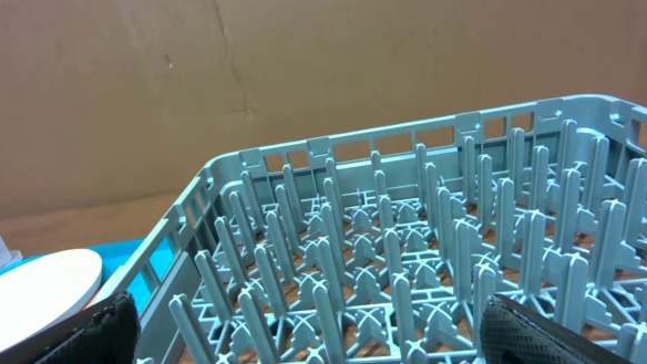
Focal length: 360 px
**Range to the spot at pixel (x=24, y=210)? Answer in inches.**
27.5 inches.

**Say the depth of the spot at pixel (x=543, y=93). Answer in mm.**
553 millimeters or so.

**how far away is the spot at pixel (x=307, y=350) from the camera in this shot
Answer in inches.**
Roughly 11.4 inches from the viewpoint.

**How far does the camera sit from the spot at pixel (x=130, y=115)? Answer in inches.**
Roughly 23.5 inches from the viewpoint.

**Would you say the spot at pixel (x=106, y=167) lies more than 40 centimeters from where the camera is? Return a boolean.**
true

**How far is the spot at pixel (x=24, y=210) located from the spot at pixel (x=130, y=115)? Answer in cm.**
Around 34.1 centimeters, point to point.

